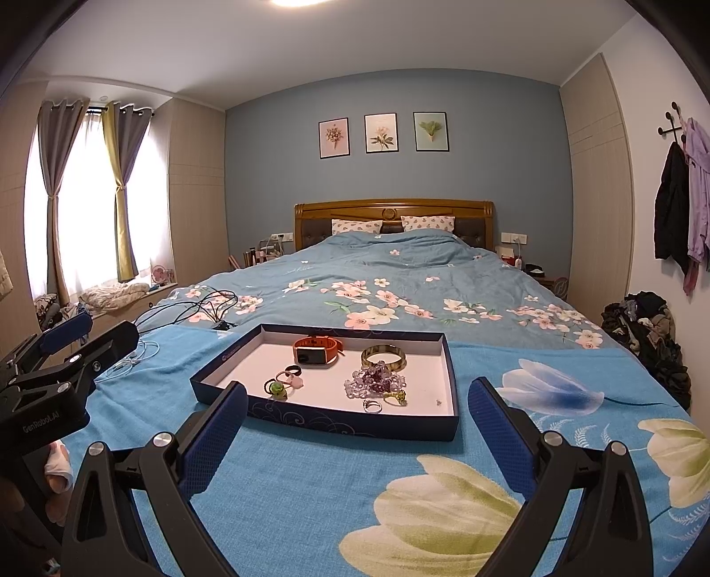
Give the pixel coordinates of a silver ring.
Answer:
(373, 406)

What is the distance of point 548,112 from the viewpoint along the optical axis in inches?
61.37

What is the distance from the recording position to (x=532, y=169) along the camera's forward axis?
1825 millimetres

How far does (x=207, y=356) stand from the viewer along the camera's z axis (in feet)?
1.261

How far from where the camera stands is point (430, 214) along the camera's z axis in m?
2.137

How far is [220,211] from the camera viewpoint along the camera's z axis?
263.9 cm

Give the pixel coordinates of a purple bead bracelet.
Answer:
(375, 380)

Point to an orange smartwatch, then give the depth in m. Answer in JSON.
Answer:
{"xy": [317, 351], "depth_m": 0.363}

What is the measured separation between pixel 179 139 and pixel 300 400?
2.849 m

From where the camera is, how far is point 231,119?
2345mm

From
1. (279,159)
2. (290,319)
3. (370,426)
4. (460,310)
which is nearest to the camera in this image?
(370,426)

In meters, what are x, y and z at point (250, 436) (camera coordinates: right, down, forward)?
(-0.106, 0.128, 0.236)

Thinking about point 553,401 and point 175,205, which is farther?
point 175,205

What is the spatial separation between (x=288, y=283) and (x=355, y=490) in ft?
3.248

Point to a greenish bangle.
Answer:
(384, 356)

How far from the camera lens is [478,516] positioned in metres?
0.140

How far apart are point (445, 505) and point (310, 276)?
1012 millimetres

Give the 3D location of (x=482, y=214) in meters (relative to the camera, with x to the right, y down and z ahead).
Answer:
(1.058, -0.782, 2.025)

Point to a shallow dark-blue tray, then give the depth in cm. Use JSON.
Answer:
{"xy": [346, 424], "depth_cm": 23.7}

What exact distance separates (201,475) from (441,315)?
76.9 centimetres

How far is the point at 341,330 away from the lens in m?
0.414

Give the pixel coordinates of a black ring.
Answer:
(293, 369)

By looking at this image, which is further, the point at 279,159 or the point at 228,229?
the point at 228,229
